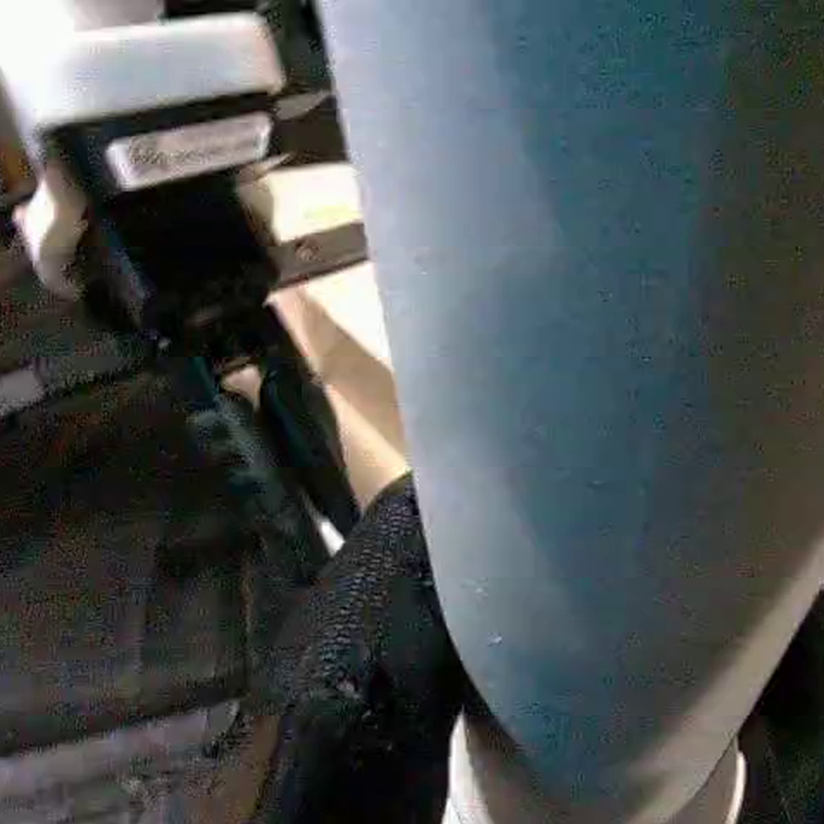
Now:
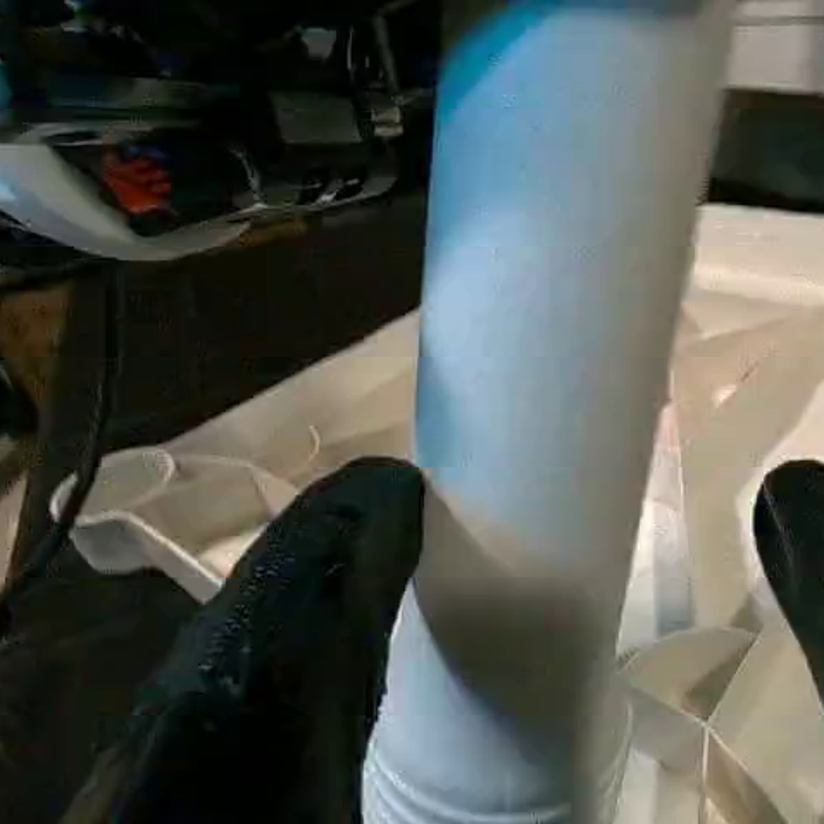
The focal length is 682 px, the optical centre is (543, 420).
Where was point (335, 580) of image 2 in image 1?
on the gripper
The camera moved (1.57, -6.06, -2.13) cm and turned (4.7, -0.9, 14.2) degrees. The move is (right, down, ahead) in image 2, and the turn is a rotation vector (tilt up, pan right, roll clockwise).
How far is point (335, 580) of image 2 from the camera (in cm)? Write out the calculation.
Match in image 1: it moves with the camera, so can't triangulate
Depth by eye: about 6.9 cm
